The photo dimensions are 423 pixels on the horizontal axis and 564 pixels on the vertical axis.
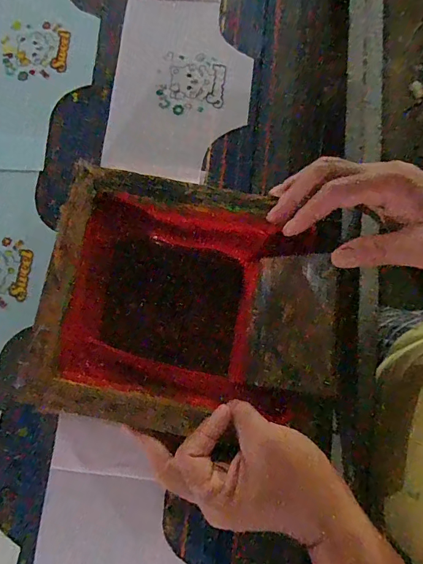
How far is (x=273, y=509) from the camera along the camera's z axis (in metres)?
0.28

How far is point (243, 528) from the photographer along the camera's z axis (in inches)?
11.23

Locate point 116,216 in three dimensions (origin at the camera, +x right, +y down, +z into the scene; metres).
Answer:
(-0.096, -0.066, 0.385)

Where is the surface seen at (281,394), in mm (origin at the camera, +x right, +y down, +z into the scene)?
(66, 107, 376)

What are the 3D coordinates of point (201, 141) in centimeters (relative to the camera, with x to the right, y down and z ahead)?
(-1.2, -15.7, 43.4)

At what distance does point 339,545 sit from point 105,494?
0.21m

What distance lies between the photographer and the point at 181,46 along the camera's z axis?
455 mm

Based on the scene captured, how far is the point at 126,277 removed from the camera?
38.7 cm

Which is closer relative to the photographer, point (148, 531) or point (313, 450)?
point (313, 450)

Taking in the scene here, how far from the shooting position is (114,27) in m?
0.46

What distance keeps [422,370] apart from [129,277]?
0.29 meters

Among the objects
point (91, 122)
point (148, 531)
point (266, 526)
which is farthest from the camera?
point (91, 122)

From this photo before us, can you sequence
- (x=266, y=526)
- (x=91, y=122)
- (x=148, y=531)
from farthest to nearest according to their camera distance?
(x=91, y=122), (x=148, y=531), (x=266, y=526)

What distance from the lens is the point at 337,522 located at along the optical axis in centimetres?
28.4

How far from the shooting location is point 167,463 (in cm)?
31.6

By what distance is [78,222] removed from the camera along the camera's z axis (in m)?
0.37

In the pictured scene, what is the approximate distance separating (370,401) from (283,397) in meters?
0.08

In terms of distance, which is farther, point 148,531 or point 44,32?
point 44,32

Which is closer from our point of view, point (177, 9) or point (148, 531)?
point (148, 531)

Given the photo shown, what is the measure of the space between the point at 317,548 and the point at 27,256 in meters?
0.37

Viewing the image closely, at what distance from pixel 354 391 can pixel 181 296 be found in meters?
0.19

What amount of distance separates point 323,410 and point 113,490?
21.2 centimetres

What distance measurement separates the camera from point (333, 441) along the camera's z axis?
1.176 feet
